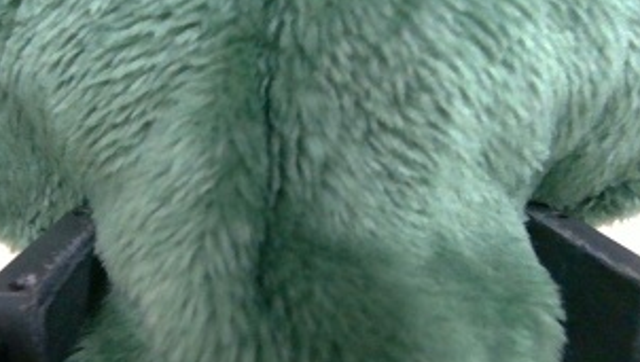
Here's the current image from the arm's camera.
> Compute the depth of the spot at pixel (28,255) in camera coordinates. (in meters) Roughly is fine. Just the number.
0.07
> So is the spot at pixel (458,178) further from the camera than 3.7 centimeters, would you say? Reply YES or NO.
YES
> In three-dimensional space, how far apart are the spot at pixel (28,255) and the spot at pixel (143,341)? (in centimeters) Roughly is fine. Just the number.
2
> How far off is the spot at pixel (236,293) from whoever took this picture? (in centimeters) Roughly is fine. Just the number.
7
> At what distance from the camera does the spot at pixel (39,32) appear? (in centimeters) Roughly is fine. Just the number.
7
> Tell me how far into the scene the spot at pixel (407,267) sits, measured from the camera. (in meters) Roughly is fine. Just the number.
0.07
